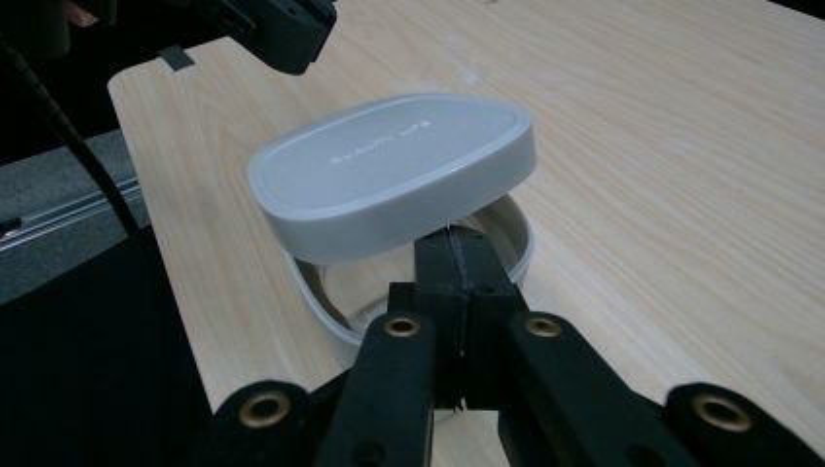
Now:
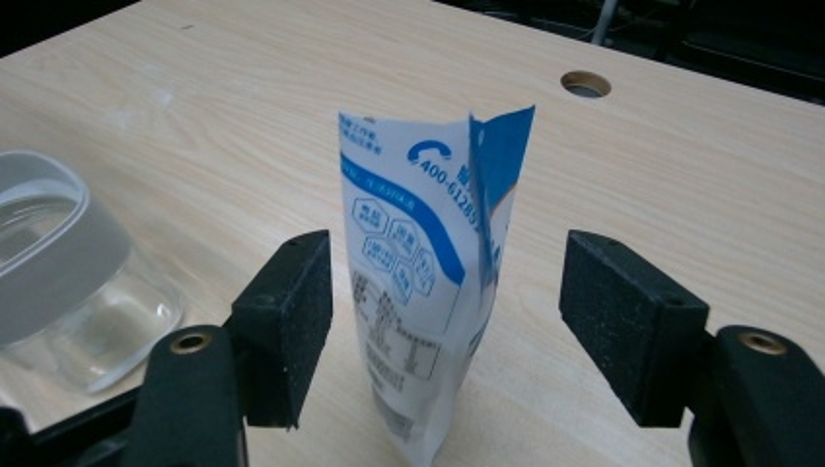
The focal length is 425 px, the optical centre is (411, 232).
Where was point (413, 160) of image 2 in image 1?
out of view
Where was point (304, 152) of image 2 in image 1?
[639, 187]
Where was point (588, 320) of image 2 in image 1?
on the gripper
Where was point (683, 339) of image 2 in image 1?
on the gripper
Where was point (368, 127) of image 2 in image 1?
moved
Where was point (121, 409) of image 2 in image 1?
on the gripper
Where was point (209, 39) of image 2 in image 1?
[515, 19]
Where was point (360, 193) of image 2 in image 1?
out of view
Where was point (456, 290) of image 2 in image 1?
moved
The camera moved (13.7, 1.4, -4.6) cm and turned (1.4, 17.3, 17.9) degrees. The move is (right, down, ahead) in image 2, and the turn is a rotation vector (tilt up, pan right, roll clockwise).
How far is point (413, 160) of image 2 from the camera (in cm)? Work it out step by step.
Same point in image 1: out of view, so can't triangulate
Depth ≈ 11.0 cm
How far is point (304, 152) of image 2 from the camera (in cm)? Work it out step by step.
Same point in image 1: (639, 187)
Lens distortion: small
With the camera's turn undone = (639, 187) rotated by (-1.4, -17.3, -17.9) degrees = (474, 159)
Disparity in x = 474 - 304 = 170 px
Pixels from centre = 474 - 411 = 63 px
Depth = (focal length * move right - pixels from centre * move ahead) / disparity = (425 * 13.7 - 63 * (-4.6)) / 170 = (5822.5 - (-289.8)) / 170 = 6112.3 / 170 = 36.0 cm
